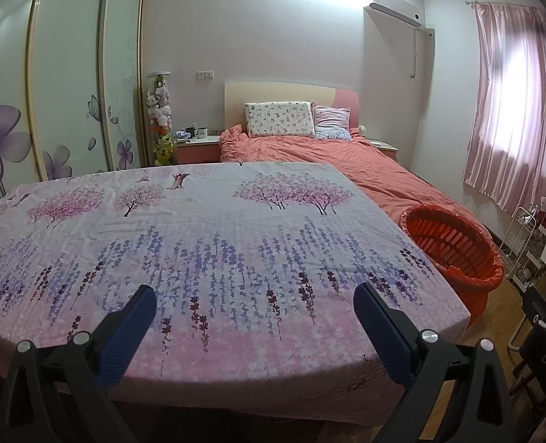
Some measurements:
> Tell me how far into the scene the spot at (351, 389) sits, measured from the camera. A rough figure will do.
The depth is 8 inches.
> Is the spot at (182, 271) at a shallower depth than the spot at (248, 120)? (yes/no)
yes
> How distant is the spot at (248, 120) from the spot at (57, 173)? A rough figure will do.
Roughly 66 inches in a straight line.
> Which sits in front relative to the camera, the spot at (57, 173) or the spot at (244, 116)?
Going with the spot at (57, 173).
